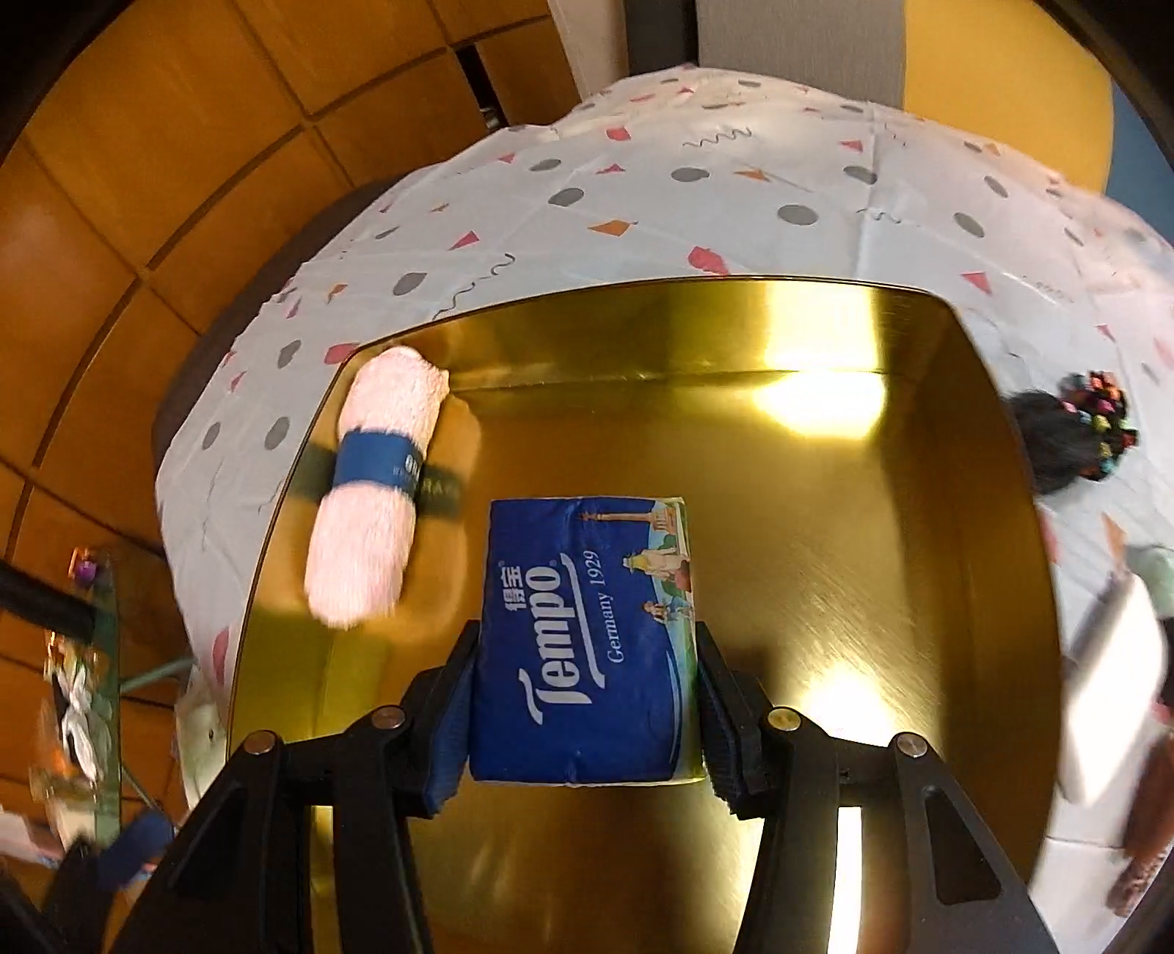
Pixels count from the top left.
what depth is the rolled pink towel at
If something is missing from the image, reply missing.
~6.5 in.
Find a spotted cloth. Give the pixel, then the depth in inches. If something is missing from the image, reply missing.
(734, 199), 9.7 in
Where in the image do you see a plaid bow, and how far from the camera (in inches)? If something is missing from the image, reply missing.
missing
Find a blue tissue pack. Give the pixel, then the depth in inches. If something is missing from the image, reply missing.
(584, 639), 3.8 in
